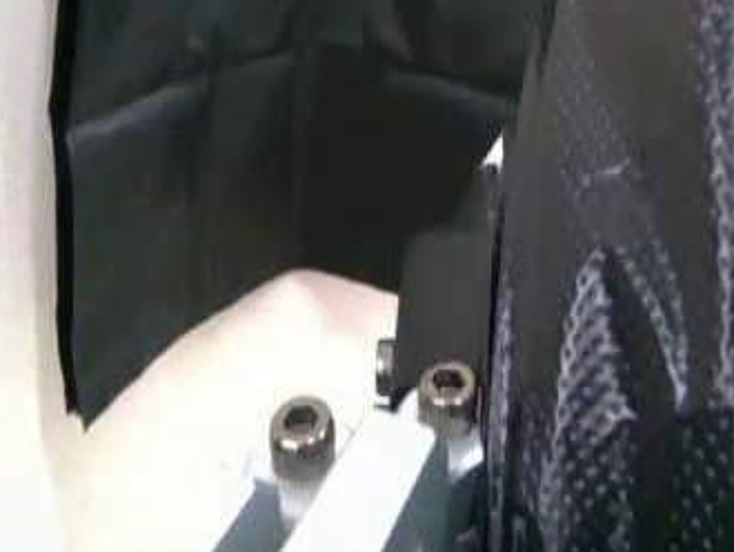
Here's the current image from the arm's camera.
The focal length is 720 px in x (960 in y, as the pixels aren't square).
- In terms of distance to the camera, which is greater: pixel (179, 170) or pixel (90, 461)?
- Pixel (90, 461) is deeper.
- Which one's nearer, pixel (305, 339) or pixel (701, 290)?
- It looks like pixel (701, 290) is nearer.
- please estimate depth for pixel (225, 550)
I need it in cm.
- I'd estimate 8.0 cm.
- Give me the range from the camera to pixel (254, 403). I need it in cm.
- I'd estimate 50.2 cm.
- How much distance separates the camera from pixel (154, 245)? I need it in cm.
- About 35.7 cm from the camera.
